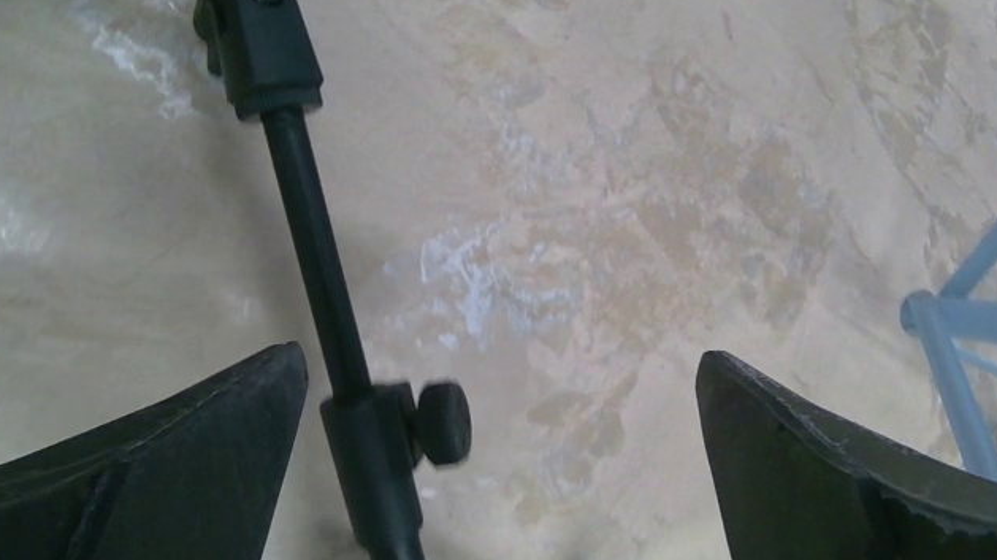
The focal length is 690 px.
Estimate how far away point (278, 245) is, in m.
0.208
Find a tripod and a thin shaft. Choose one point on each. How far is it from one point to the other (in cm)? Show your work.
Tripod: pixel (392, 427), depth ≈ 17.3 cm
Thin shaft: pixel (284, 122), depth ≈ 16.6 cm
Difference across the image ≈ 8.0 cm
Depth difference = 17.3 − 16.6 = 0.7 cm
Total distance = √(difference across the image² + depth difference²) = √(8.0² + 0.7²) = 8.0 cm
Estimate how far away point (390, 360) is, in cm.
22.8
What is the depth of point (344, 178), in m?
0.218
